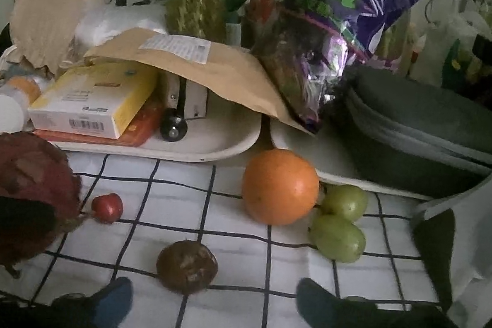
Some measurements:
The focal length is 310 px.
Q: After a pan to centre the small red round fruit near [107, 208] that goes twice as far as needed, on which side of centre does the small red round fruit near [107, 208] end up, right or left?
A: Right.
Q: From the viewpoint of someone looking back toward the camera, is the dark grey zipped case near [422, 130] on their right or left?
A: Left.
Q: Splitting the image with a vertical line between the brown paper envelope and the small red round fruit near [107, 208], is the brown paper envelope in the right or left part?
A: Right.
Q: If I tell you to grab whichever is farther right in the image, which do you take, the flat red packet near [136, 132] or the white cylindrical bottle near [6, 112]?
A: The flat red packet.
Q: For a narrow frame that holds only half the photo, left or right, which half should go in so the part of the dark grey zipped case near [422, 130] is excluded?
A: Left.
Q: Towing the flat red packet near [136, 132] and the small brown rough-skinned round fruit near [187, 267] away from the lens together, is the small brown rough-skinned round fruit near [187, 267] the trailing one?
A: Yes.
